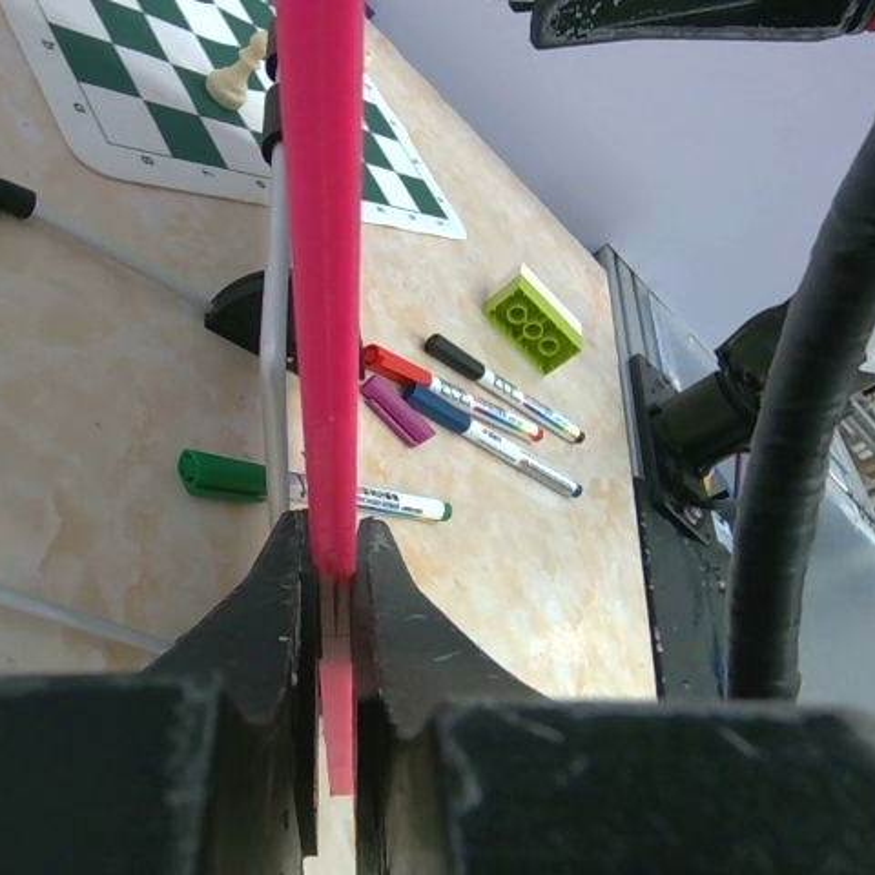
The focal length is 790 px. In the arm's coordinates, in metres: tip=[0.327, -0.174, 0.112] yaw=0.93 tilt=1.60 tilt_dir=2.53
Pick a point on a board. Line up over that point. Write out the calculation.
Board: pixel (124, 55)
Spot straight below the gripper: (102, 716)
Error right in the picture ~ -0.064 m (as if seen from straight overhead; perspective puts the point's pixel right of the landing spot)
Error up in the picture ~ 0.320 m
Picture right, in the arm's axes = (cos(yaw), sin(yaw)) = (cos(0.93), sin(0.93)) = (0.598, 0.802)
Picture up, in the arm's axes = (-sin(yaw), cos(yaw)) = (-0.802, 0.598)
Move = error right * picture right + error up * picture up = -0.064 * (0.598, 0.802) + 0.320 * (-0.802, 0.598) = (-0.295, 0.140) m
Target = tip + move = (0.327, -0.174) + (-0.295, 0.140) = (0.032, -0.034) m
Distance to move = sqrt((-0.295)**2 + 0.140**2) = 0.327 m
Already lined up (within 0.02 m)? 0.327 >= 0.02, so no
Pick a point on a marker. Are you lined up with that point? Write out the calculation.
Marker: pixel (436, 347)
Spot straight below the gripper: (102, 716)
Error right in the picture ~ 0.146 m
Error up in the picture ~ 0.251 m
Picture right, in the arm's axes = (cos(yaw), sin(yaw)) = (cos(0.93), sin(0.93)) = (0.598, 0.802)
Picture up, in the arm's axes = (-sin(yaw), cos(yaw)) = (-0.802, 0.598)
Move = error right * picture right + error up * picture up = 0.146 * (0.598, 0.802) + 0.251 * (-0.802, 0.598) = (-0.114, 0.267) m
Target = tip + move = (0.327, -0.174) + (-0.114, 0.267) = (0.213, 0.093) m
Distance to move = sqrt((-0.114)**2 + 0.267**2) = 0.290 m
Lined up (within 0.02 m)? 0.290 >= 0.02, so no
